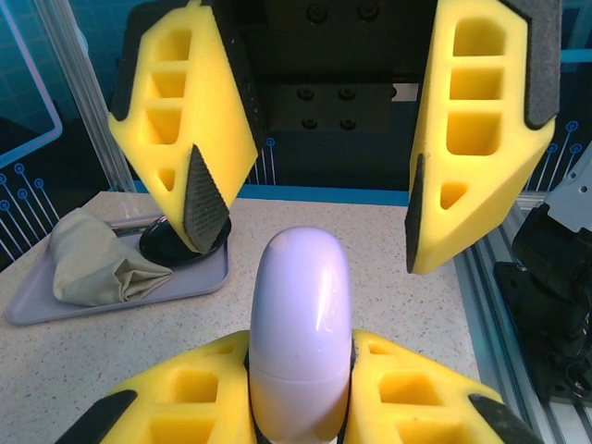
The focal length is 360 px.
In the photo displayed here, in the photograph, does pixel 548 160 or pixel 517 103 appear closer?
pixel 517 103

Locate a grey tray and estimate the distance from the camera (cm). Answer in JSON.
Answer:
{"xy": [191, 283], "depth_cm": 51.9}

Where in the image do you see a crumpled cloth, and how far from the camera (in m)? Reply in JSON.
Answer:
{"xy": [88, 259], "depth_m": 0.539}

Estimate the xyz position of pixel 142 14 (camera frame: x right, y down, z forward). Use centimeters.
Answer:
(-4.2, -5.7, 9.9)

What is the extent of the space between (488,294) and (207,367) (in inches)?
19.62

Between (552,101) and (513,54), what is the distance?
0.044 ft

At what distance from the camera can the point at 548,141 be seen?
0.237 feet

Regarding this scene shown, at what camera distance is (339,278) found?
70 mm

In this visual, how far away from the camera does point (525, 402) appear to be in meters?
0.36

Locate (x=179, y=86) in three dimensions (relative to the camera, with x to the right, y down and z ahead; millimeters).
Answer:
(-31, -36, 96)

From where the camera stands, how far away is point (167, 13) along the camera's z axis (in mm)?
97

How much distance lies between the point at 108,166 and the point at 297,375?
0.84 meters

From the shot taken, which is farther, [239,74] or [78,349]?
[78,349]

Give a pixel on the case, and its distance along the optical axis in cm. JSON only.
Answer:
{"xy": [300, 333], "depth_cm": 6.2}

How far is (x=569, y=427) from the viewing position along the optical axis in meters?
0.33

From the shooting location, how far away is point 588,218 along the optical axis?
1.028 feet

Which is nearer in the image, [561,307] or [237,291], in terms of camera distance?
[561,307]

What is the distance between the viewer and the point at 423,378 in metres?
0.07

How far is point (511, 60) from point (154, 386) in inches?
3.79

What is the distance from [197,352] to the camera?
75mm
